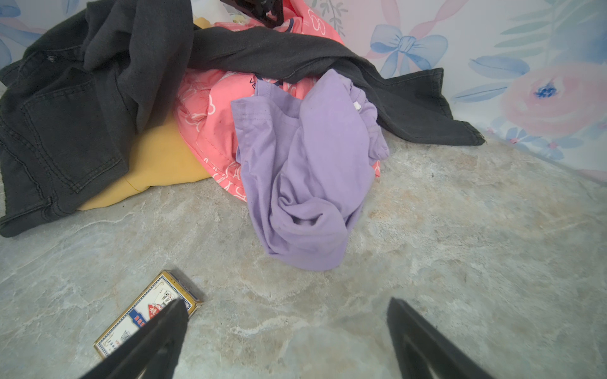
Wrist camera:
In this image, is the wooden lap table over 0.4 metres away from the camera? wooden lap table not found
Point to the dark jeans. x=65, y=114
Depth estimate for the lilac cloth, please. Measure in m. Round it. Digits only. 0.27
